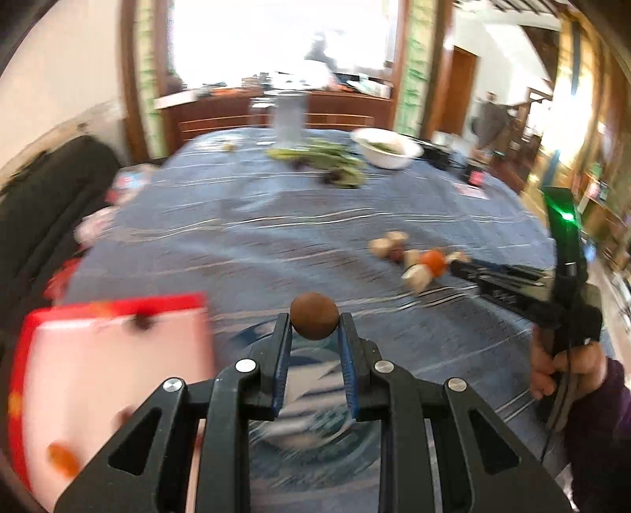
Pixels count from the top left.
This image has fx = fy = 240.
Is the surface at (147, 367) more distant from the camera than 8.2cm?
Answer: Yes
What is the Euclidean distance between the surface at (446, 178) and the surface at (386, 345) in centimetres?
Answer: 46.7cm
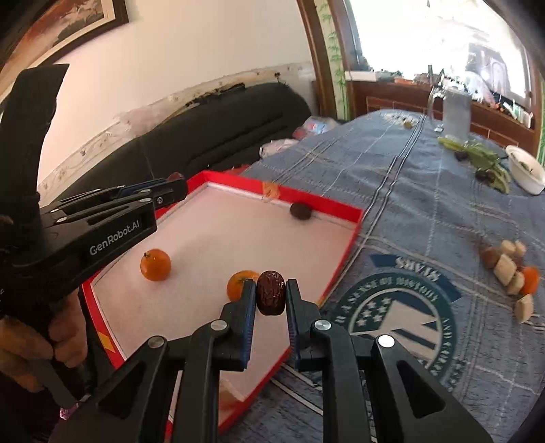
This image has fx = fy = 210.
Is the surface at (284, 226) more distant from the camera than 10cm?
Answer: Yes
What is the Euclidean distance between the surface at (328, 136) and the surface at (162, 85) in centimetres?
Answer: 97.7cm
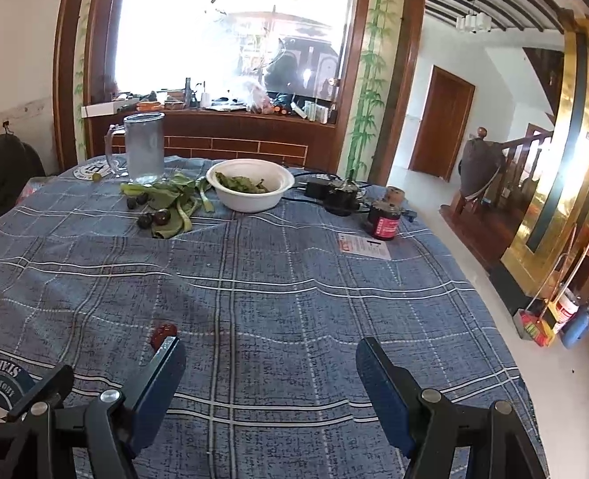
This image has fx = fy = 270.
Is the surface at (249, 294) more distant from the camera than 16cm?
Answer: Yes
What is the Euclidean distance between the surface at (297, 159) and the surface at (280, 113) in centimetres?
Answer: 21.4cm
